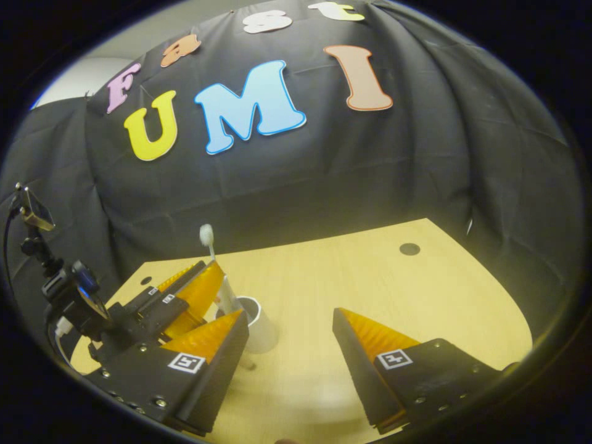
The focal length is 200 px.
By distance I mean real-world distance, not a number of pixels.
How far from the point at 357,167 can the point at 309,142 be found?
0.171 m

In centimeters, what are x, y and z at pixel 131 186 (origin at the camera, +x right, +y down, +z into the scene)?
(-75.2, -19.4, 65.3)

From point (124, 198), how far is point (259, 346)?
3.100 feet

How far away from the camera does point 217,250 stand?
72.6 centimetres

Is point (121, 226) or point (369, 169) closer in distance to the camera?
point (369, 169)

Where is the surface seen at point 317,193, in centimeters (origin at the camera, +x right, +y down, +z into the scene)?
(6.7, -10.3, 61.5)

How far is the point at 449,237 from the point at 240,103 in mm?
786

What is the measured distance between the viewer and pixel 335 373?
194 mm

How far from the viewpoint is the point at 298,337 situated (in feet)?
0.915

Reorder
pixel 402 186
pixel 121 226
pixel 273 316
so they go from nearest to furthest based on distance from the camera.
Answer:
pixel 273 316 < pixel 402 186 < pixel 121 226

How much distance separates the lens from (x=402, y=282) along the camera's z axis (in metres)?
0.344

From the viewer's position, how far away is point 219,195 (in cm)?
64.7

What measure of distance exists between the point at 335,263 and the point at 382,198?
1.008 ft

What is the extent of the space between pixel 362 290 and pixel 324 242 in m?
0.249

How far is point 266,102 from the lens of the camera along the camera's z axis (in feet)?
1.664

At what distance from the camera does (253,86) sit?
1.597ft

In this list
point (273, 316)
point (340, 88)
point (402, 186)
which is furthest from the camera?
point (402, 186)

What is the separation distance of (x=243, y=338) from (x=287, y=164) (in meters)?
0.555

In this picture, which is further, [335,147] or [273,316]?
[335,147]

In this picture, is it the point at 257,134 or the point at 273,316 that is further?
the point at 257,134

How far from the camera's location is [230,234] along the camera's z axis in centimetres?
69.5

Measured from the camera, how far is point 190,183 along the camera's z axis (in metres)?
0.645

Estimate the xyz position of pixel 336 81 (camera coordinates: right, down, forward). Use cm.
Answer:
(13.0, -49.7, 45.6)
